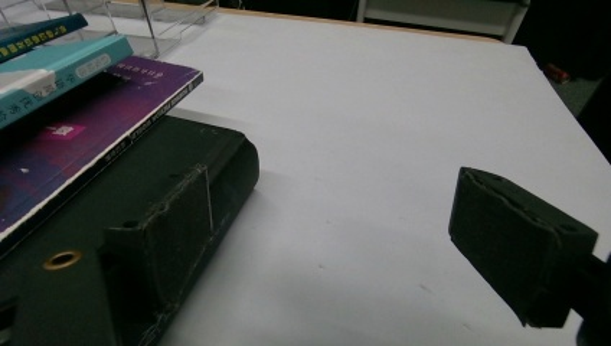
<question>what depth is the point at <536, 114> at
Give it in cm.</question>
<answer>24.9</answer>
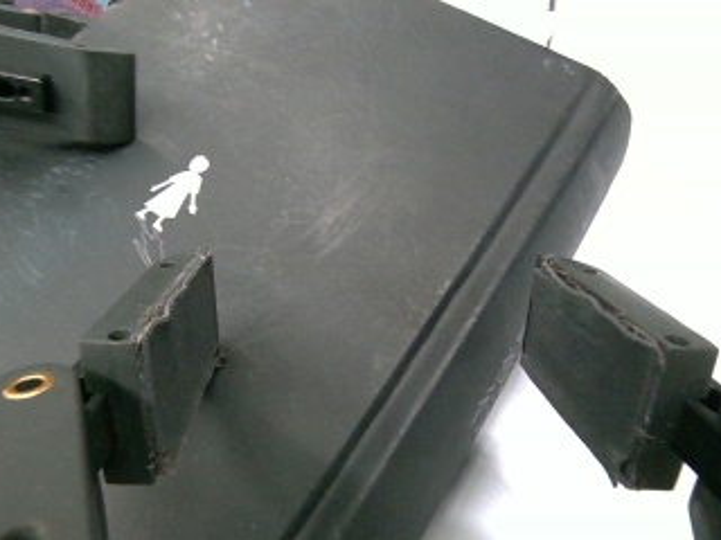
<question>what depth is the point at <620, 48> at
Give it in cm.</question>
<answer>22.3</answer>
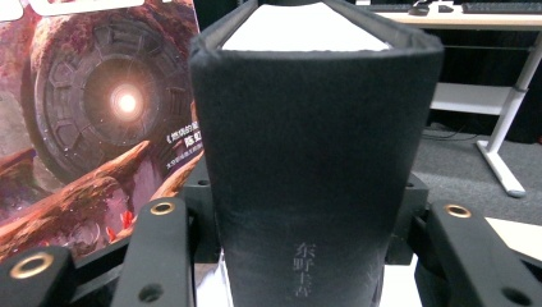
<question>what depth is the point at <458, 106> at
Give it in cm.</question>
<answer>154.2</answer>
